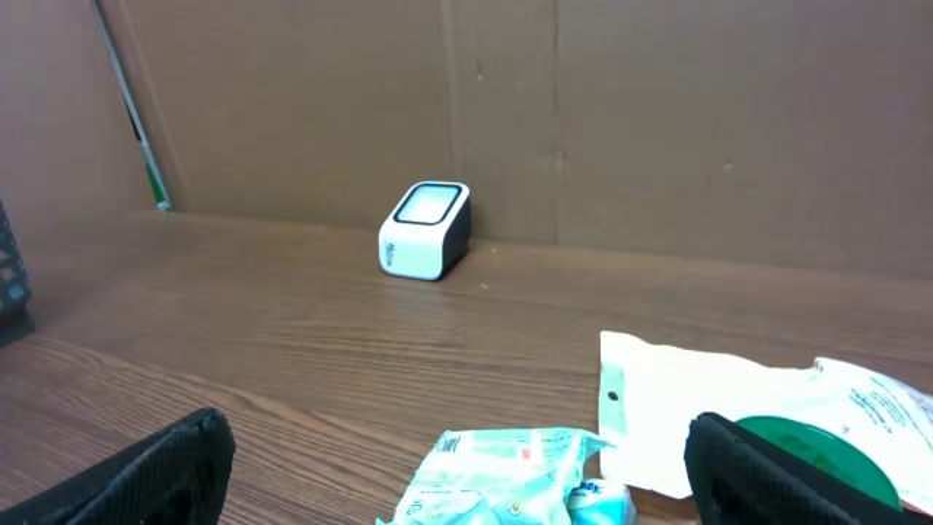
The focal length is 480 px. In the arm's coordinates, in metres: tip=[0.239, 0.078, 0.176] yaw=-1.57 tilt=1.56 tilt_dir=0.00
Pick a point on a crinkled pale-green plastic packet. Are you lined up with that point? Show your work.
Crinkled pale-green plastic packet: at (497, 476)
Spot straight below the gripper: below the image
Offset right in the image: about 0.008 m
Offset up in the image: about 0.115 m
Image right, in the arm's axes = (cos(yaw), sin(yaw)) = (cos(-1.57), sin(-1.57)) = (0.001, -1.000)
Image up, in the arm's axes = (-sin(yaw), cos(yaw)) = (1.000, 0.001)
Move = offset right * image right + offset up * image up = 0.008 * (0.001, -1.000) + 0.115 * (1.000, 0.001) = (0.115, -0.008) m
Goal = tip + move = (0.239, 0.078) + (0.115, -0.008) = (0.354, 0.070) m
Distance to move = sqrt(0.115^2 + (-0.008)^2) = 0.115 m
Lined up (within 0.02 m)? 0.115 >= 0.02, so no
